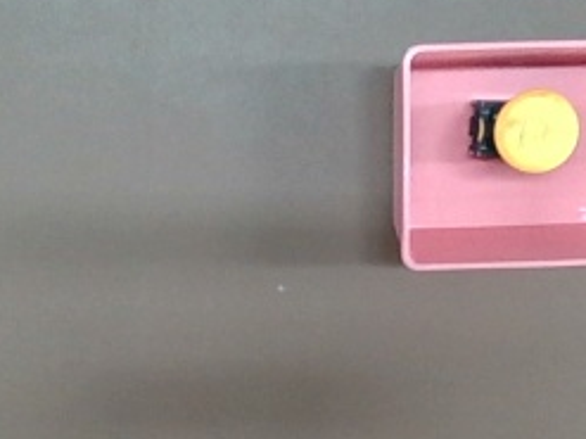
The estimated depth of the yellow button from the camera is 17.1 in.
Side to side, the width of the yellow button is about 1.5 in.
